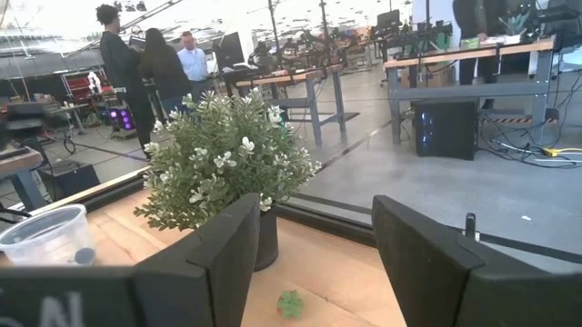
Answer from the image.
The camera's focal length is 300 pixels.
Input: Does the end effector need a leftward or rightward shift to align with the plant at column 231, row 157?
Output: Should be left.
Input: How far forward until the jaws are level with the plant at column 231, row 157? No need to be exact.
Output: It's 18 cm.
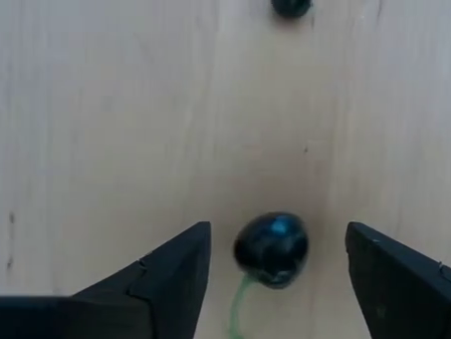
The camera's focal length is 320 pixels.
Input: Does the end effector need a leftward or rightward shift to align with the green stem at column 235, row 338?
Output: Should be left.
